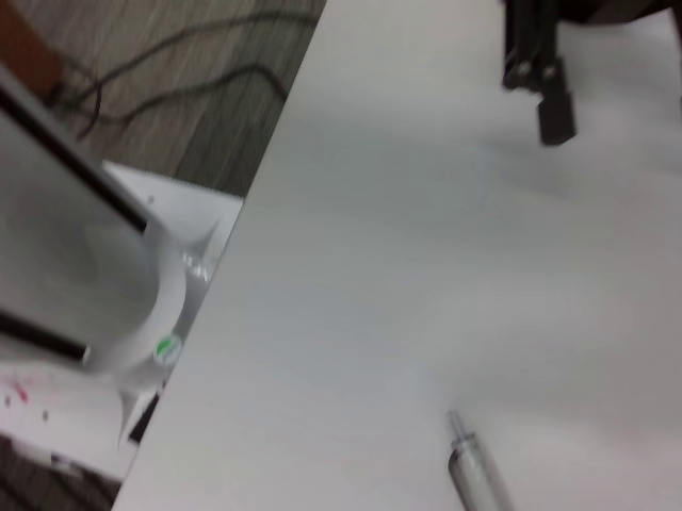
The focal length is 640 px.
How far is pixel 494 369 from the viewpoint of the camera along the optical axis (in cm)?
28.2

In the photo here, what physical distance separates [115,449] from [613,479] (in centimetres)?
65.9

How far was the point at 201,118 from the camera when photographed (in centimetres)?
143.1

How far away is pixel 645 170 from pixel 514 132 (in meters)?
0.06

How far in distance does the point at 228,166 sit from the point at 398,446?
3.855 ft

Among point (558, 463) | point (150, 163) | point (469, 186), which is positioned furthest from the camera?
point (150, 163)

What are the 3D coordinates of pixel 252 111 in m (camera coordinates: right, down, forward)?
(-0.212, -0.322, 1.425)

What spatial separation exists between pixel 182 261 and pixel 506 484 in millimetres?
552

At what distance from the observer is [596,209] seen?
0.30 metres

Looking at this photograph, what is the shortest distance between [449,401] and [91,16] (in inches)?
63.28

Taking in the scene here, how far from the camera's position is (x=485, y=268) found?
0.980ft

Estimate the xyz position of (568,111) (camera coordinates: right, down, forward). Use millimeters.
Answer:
(92, -61, 272)

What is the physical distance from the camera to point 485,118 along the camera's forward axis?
0.33 metres

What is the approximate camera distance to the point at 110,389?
0.80 metres

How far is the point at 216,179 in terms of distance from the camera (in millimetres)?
1377

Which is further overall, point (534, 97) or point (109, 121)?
point (109, 121)

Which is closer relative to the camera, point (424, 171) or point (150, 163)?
point (424, 171)

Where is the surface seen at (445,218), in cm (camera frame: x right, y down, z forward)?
(4.7, -1.8, 31.0)

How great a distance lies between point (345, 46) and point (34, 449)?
2.453 feet

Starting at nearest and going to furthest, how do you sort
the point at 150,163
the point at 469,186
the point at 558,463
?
the point at 558,463
the point at 469,186
the point at 150,163

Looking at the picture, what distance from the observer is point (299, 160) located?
0.33m

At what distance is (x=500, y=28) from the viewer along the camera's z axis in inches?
13.57
